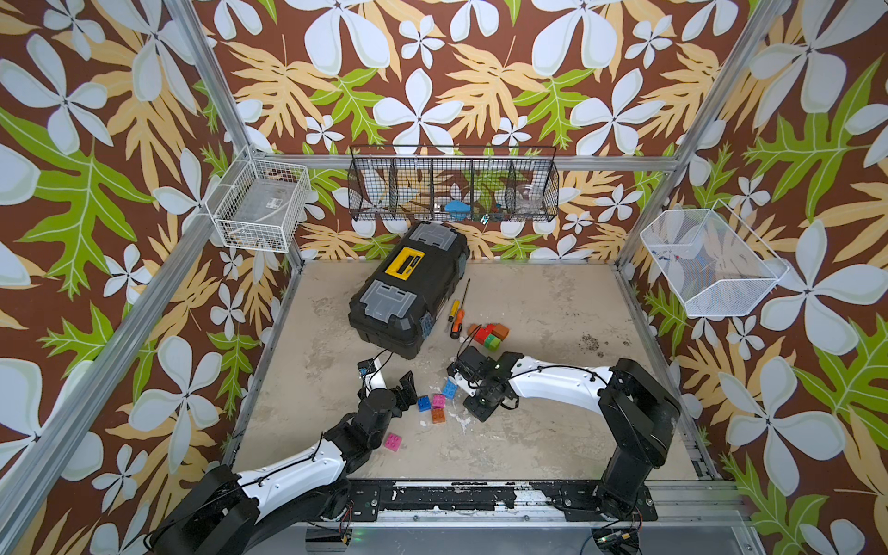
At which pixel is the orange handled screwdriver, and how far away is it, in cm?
(459, 319), 106.0 cm
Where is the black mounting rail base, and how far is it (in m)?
(370, 501), 0.755 m
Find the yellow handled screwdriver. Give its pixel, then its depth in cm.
(455, 306), 109.2 cm
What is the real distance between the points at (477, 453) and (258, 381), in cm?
66.2
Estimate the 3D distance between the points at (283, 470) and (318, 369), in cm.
46.9
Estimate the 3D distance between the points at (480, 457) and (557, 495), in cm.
18.7
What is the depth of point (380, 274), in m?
0.957
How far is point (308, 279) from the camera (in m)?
1.196
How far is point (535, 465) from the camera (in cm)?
81.0
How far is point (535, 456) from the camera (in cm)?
82.6
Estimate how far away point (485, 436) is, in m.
0.853
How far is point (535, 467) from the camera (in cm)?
81.0
